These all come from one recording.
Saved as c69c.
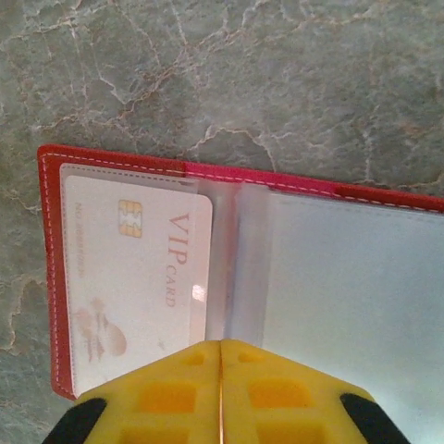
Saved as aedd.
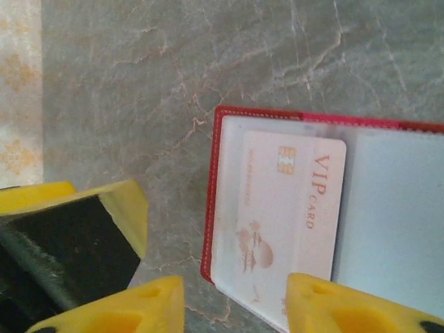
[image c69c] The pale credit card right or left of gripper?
Left.
